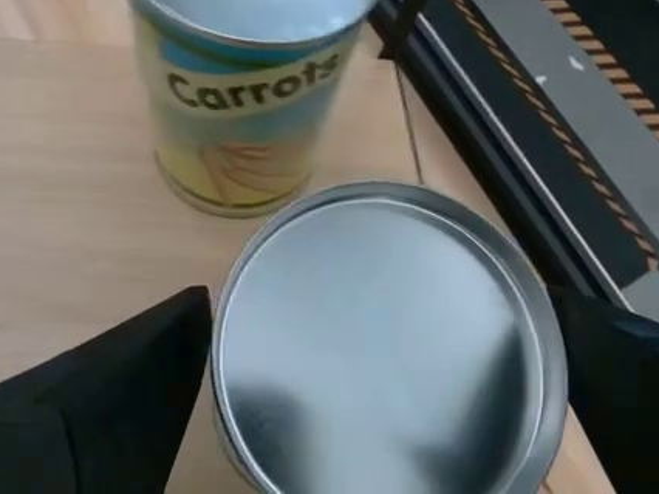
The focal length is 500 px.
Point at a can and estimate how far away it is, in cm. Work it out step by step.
Position in the image: (390, 372)
Opposite edges: (214, 337), (560, 337)
Span in pixels = 560 - 214 = 346 px
Actual span: about 6.8 cm
Distance = focal length * actual span / span in pixels = 500 * 6.8 / 346 = 9.8 cm
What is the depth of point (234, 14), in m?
0.122
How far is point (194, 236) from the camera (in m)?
0.198
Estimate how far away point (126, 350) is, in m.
0.073
